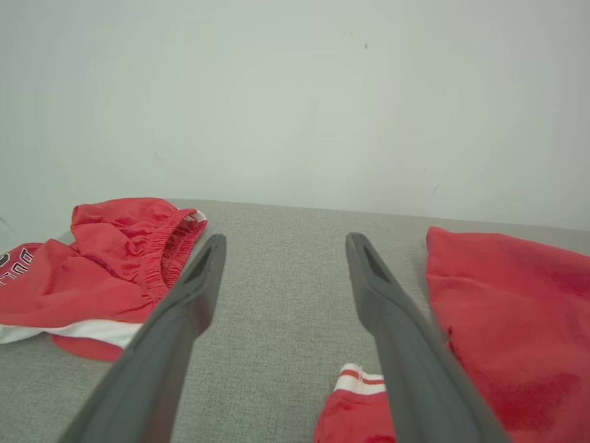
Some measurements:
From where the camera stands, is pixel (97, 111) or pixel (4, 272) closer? pixel (4, 272)
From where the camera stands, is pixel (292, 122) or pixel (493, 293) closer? pixel (493, 293)
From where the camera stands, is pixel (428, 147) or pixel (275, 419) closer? pixel (275, 419)
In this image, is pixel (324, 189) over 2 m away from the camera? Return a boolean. false
